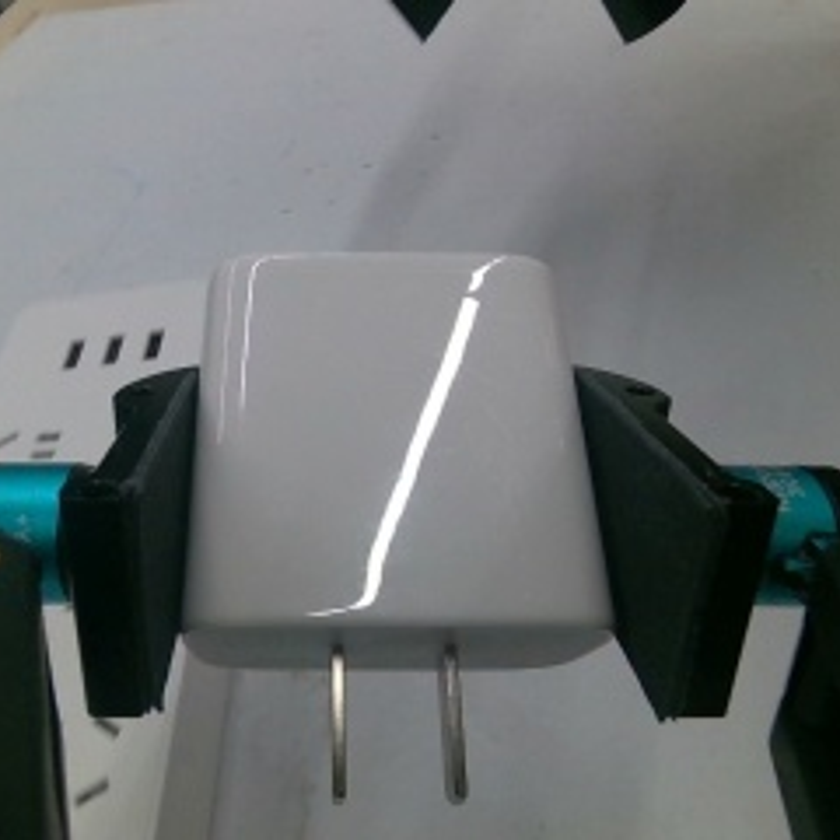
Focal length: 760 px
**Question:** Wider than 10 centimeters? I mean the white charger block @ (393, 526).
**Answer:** nope

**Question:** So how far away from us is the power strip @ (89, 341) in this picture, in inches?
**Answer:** The distance between the lens and the power strip @ (89, 341) is 9.9 inches.

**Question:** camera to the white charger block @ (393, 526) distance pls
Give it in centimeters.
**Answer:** Relative to the camera, the white charger block @ (393, 526) sits at a depth of 8.9 centimeters.

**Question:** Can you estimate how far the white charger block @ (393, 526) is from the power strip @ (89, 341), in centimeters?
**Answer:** Between the power strip @ (89, 341) and the white charger block @ (393, 526), the distance is 18.6 centimeters.

